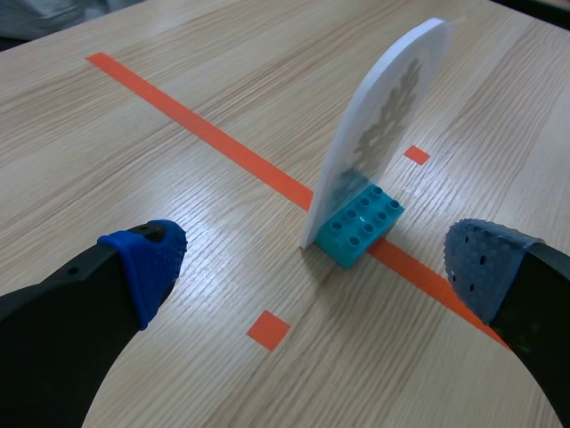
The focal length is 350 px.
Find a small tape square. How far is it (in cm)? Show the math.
Location: (268, 329)
Opposite edges: (256, 320), (281, 340)
Apparent size = sqrt((281 - 256)**2 + (340 - 320)**2) = 32 px
Physical size ~ 1.9 cm
Distance from the camera = focal length * physical size / apparent size = 350 * 1.9 / 32 = 20.8 cm
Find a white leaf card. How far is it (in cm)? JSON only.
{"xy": [383, 134], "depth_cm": 20.2}
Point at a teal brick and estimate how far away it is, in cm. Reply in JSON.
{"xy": [361, 226], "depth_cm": 24.8}
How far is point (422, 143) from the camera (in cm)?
33.9
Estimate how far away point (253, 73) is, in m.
0.38
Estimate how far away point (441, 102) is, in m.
0.38
